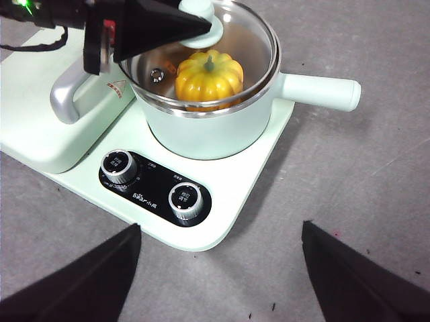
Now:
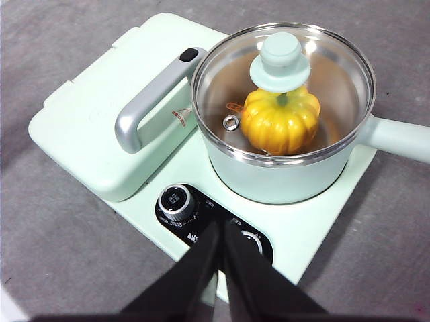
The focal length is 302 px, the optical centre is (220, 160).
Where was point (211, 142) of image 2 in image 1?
[149, 102]
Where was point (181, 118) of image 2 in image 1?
[117, 89]
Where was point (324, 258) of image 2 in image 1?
[258, 204]
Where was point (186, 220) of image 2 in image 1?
[130, 182]
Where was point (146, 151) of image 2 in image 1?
[85, 121]
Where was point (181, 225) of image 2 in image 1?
[125, 186]
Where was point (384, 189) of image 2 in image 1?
[303, 143]
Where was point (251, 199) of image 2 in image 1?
[190, 158]
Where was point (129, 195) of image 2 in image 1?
[71, 166]
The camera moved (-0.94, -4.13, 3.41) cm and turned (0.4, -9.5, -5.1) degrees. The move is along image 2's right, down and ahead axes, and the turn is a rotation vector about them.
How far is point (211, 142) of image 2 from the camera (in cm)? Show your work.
Match in image 1: (149, 102)
Lens distortion: small
Without the rotation = (149, 102) rotated by (-0.4, 9.5, 5.1) degrees = (205, 102)
Shift in y = 102 - 142 = -40 px
Pixels from centre = 102 - 160 = -58 px
Depth = (focal length × move down - pixels from centre × move ahead) / shift = (302 × (-4.13) - (-58) × 3.41) / (-40) = (-1247.26 - (-197.78)) / (-40) = -1049.48 / (-40) = 26.2 cm
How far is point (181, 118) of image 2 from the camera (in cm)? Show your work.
Match in image 1: (117, 89)
Lens distortion: small
Without the rotation = (117, 89) rotated by (-0.4, 9.5, 5.1) degrees = (177, 88)
Shift in y = 88 - 118 = -30 px
Pixels from centre = 88 - 160 = -72 px
Depth = (focal length × move down - pixels from centre × move ahead) / shift = (302 × (-4.13) - (-72) × 3.41) / (-30) = (-1247.26 - (-245.52)) / (-30) = -1001.74 / (-30) = 33.4 cm
